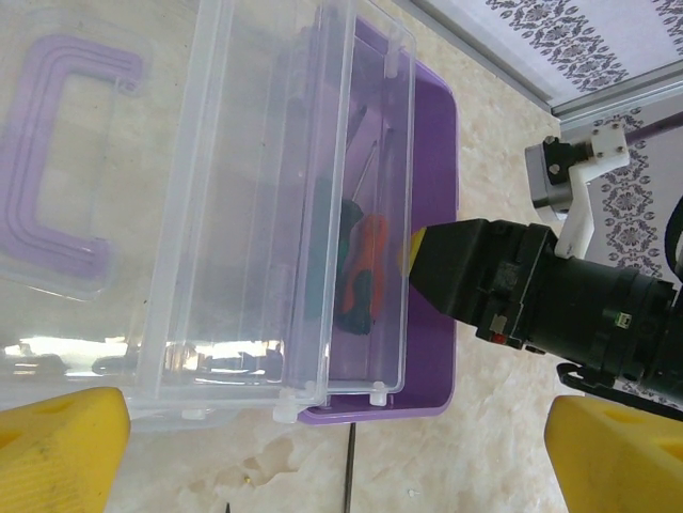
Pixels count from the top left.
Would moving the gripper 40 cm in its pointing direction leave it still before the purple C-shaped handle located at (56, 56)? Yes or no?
no
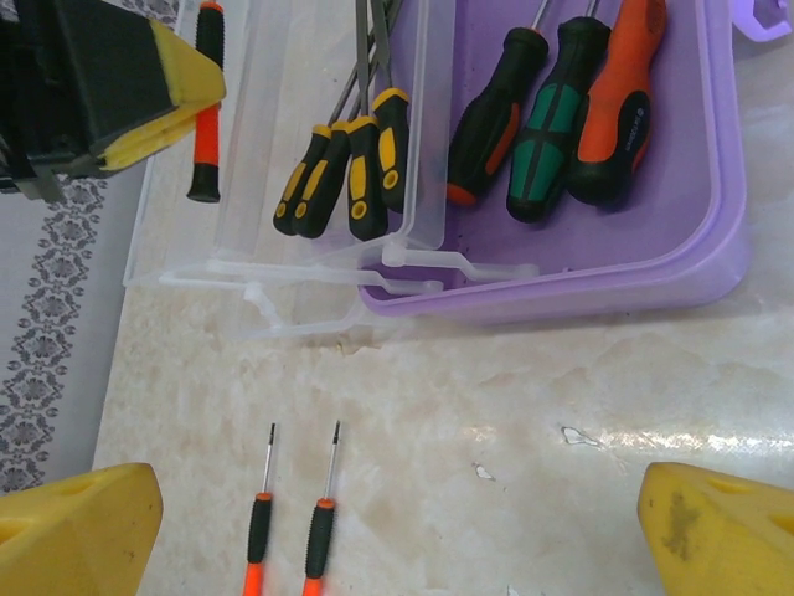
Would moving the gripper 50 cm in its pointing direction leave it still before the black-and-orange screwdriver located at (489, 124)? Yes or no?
no
